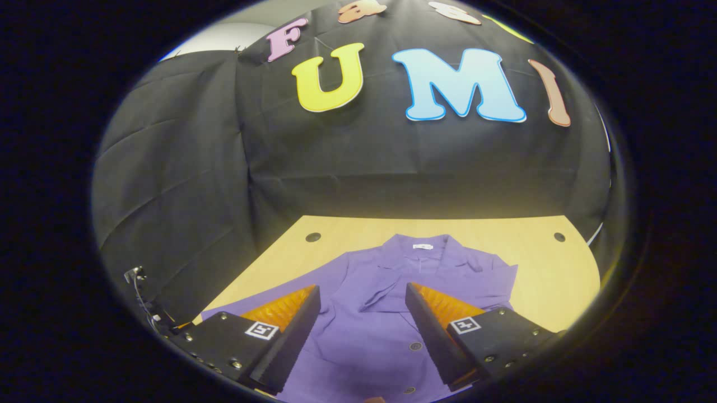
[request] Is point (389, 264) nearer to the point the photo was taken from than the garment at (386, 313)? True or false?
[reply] False.
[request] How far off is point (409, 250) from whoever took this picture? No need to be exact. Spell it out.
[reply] Forty-three centimetres.
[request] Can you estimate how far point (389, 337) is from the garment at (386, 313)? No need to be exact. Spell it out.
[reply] Six centimetres.
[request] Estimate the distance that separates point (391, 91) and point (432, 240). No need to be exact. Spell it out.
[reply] Forty-eight centimetres.
